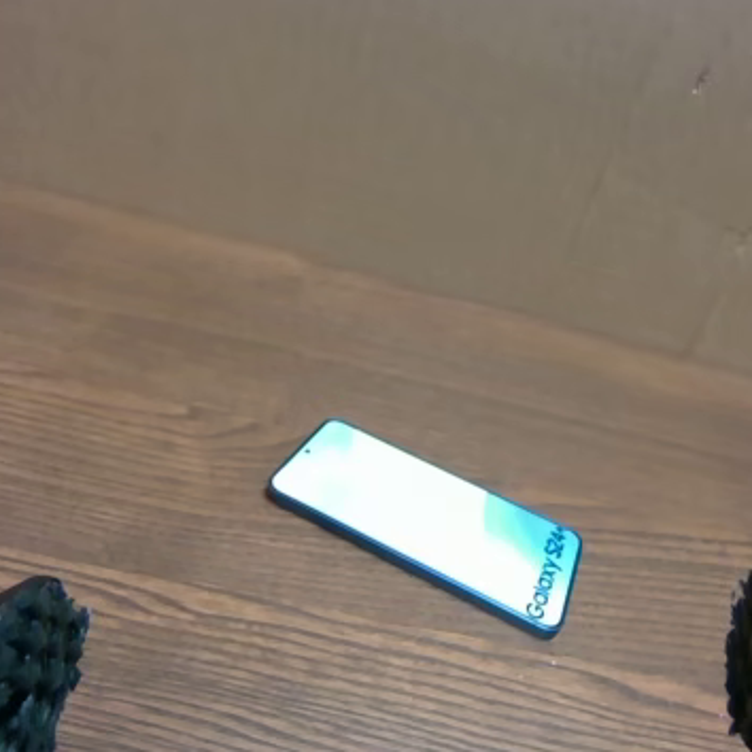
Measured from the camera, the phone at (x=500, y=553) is 34.5 centimeters away.
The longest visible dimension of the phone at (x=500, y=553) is 15.7 centimeters.
